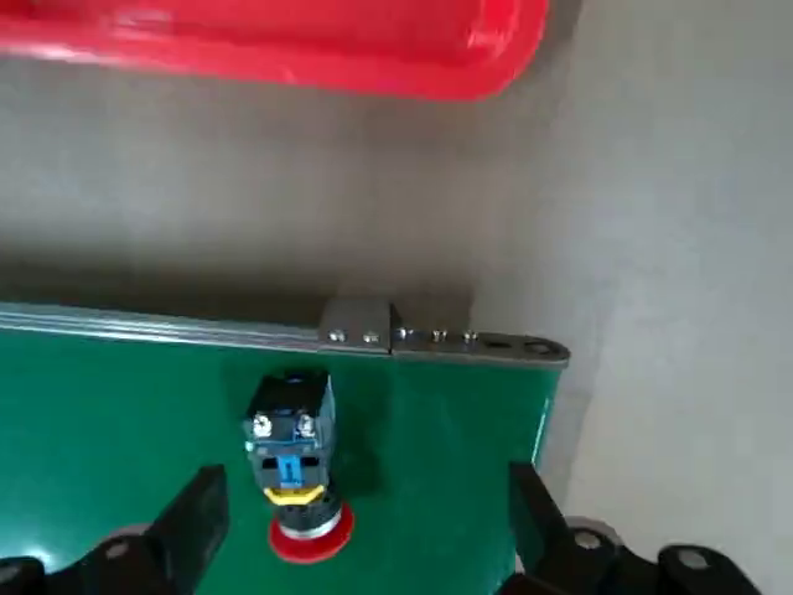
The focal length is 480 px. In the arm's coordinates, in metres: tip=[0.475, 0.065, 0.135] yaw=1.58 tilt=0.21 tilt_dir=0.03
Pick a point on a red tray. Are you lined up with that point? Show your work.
Red tray: at (419, 48)
Where the gripper would land: (378, 376)
Gap right in the image ~ 0.020 m
Gap up in the image ~ 0.142 m
Image right, in the arm's axes = (cos(yaw), sin(yaw)) = (cos(1.58), sin(1.58)) = (-0.009, 1.000)
Image up, in the arm's axes = (-sin(yaw), cos(yaw)) = (-1.000, -0.009)
Move = gap right * image right + gap up * image up = 0.020 * (-0.009, 1.000) + 0.142 * (-1.000, -0.009) = (-0.142, 0.019) m
New position = tip + move = (0.475, 0.065) + (-0.142, 0.019) = (0.333, 0.084) m
Distance to move = sqrt((-0.142)**2 + 0.019**2) = 0.143 m
Lined up (within 0.02 m)? 0.143 >= 0.02, so no
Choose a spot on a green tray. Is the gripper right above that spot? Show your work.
Green tray: at (112, 420)
Where the gripper would land: (378, 376)
Gap right in the image ~ -0.124 m
Gap up in the image ~ -0.022 m
Image right, in the arm's axes = (cos(yaw), sin(yaw)) = (cos(1.58), sin(1.58)) = (-0.009, 1.000)
Image up, in the arm's axes = (-sin(yaw), cos(yaw)) = (-1.000, -0.009)
Move = gap right * image right + gap up * image up = -0.124 * (-0.009, 1.000) + (-0.022) * (-1.000, -0.009) = (0.023, -0.124) m
New position = tip + move = (0.475, 0.065) + (0.023, -0.124) = (0.498, -0.059) m
Distance to move = sqrt(0.023**2 + (-0.124)**2) = 0.126 m
Lined up (within 0.02 m)? 0.126 >= 0.02, so no
